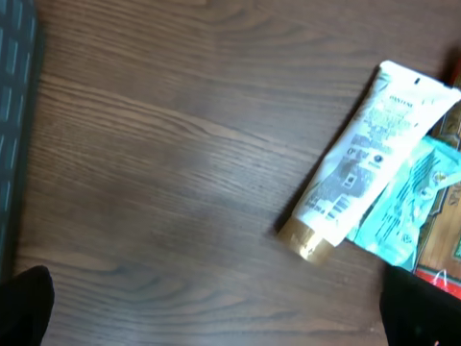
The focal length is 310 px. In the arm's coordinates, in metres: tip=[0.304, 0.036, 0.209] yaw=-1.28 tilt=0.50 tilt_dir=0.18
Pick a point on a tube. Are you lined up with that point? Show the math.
Tube: pixel (409, 100)
Where the gripper would land: (197, 215)
Offset right in the image ≈ 0.197 m
Offset up in the image ≈ 0.111 m
Image right, in the arm's axes = (cos(yaw), sin(yaw)) = (cos(-1.28), sin(-1.28)) = (0.287, -0.958)
Image up, in the arm's axes = (-sin(yaw), cos(yaw)) = (0.958, 0.287)
Move = offset right × image right + offset up × image up = 0.197 × (0.287, -0.958) + 0.111 × (0.958, 0.287) = (0.163, -0.157) m
Target = tip + move = (0.304, 0.036) + (0.163, -0.157) = (0.467, -0.121) m
Distance to move = √(0.163² + (-0.157)²) = 0.226 m
Lined up (within 0.02 m)? 0.226 ≥ 0.02, so no
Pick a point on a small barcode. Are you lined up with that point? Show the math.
Small barcode: pixel (341, 205)
Where the gripper would land: (197, 215)
Offset right in the image ≈ 0.125 m
Offset up in the image ≈ 0.014 m
Image right, in the arm's axes = (cos(yaw), sin(yaw)) = (cos(-1.28), sin(-1.28)) = (0.287, -0.958)
Image up, in the arm's axes = (-sin(yaw), cos(yaw)) = (0.958, 0.287)
Move = offset right × image right + offset up × image up = 0.125 × (0.287, -0.958) + 0.014 × (0.958, 0.287) = (0.049, -0.116) m
Target = tip + move = (0.304, 0.036) + (0.049, -0.116) = (0.353, -0.080) m
Distance to move = √(0.049² + (-0.116)²) = 0.126 m
Lined up (within 0.02 m)? 0.126 ≥ 0.02, so no
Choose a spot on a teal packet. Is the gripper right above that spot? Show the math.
Teal packet: pixel (437, 166)
Where the gripper would land: (197, 215)
Offset right in the image ≈ 0.216 m
Offset up in the image ≈ 0.049 m
Image right, in the arm's axes = (cos(yaw), sin(yaw)) = (cos(-1.28), sin(-1.28)) = (0.287, -0.958)
Image up, in the arm's axes = (-sin(yaw), cos(yaw)) = (0.958, 0.287)
Move = offset right × image right + offset up × image up = 0.216 × (0.287, -0.958) + 0.049 × (0.958, 0.287) = (0.109, -0.193) m
Target = tip + move = (0.304, 0.036) + (0.109, -0.193) = (0.413, -0.157) m
Distance to move = √(0.109² + (-0.193)²) = 0.222 m
Lined up (within 0.02 m)? 0.222 ≥ 0.02, so no
